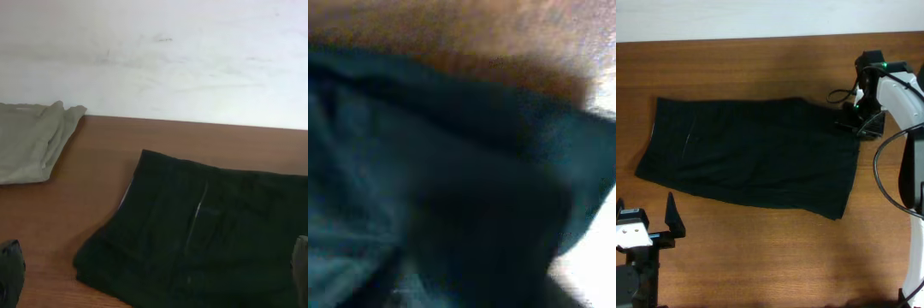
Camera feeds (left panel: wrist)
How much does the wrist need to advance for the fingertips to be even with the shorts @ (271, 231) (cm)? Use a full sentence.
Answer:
The forward offset of the shorts @ (271, 231) from the gripper's fingertips along the gripper's pointing direction is 19.7 cm.
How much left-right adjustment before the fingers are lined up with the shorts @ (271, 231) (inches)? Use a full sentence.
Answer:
Lining my fingers up with the shorts @ (271, 231) takes a sideways move of 5.5 in to the right.
